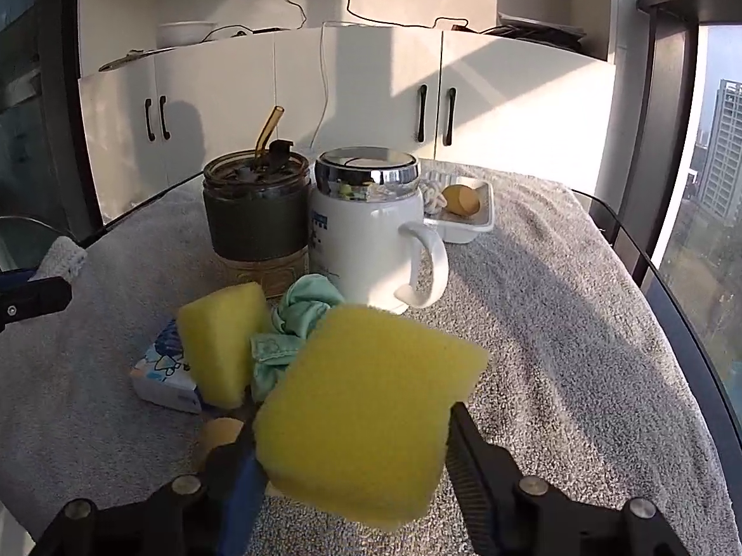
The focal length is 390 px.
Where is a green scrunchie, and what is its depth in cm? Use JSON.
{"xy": [293, 329], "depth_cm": 21.8}
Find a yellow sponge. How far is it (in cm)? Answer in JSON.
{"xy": [366, 418], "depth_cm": 10.0}
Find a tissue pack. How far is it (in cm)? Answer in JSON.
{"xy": [167, 371], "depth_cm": 21.7}
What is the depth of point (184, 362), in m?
0.223
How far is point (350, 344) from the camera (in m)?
0.118
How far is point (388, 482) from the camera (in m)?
0.093
